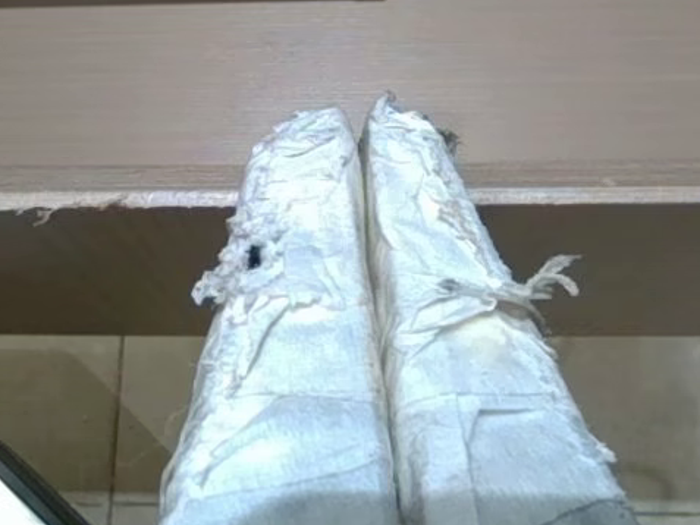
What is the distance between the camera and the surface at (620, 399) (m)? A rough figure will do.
The depth is 0.73 meters.
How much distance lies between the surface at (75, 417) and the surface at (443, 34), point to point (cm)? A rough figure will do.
About 42 centimeters, straight-line.
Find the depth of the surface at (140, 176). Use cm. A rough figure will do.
That's 31 centimeters.
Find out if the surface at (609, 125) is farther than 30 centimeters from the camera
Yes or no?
yes
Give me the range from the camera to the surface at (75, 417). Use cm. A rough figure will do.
It's 73 centimeters away.
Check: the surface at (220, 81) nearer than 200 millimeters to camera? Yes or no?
no
